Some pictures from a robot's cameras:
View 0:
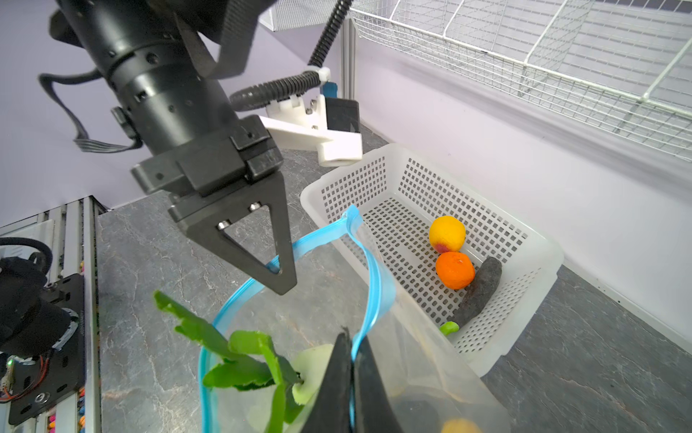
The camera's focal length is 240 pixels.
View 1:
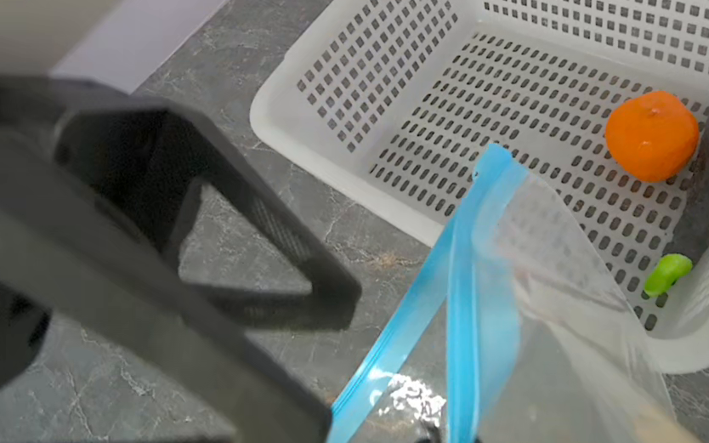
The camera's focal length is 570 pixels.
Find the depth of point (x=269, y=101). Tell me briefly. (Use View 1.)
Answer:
The depth is 43.5 cm.
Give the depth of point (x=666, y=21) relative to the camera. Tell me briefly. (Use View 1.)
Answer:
It's roughly 38.1 cm from the lens.
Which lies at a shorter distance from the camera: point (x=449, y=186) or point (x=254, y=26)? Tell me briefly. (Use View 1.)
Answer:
Point (x=449, y=186) is closer to the camera.
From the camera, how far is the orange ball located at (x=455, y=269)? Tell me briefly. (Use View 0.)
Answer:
About 39.2 cm from the camera.
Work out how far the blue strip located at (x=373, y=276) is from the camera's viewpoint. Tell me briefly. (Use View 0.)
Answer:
Somewhere near 11.1 cm.
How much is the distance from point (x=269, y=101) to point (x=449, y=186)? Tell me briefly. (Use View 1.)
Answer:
I'd say 15.1 cm.
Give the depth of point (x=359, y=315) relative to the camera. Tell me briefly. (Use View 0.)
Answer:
Estimated at 39.3 cm.
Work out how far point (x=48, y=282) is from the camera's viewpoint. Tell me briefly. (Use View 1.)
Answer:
Approximately 9.9 cm.
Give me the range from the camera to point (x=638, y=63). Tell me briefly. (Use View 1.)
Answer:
Maybe 41.9 cm.
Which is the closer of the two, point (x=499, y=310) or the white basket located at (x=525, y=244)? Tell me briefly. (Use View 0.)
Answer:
Point (x=499, y=310) is nearer.
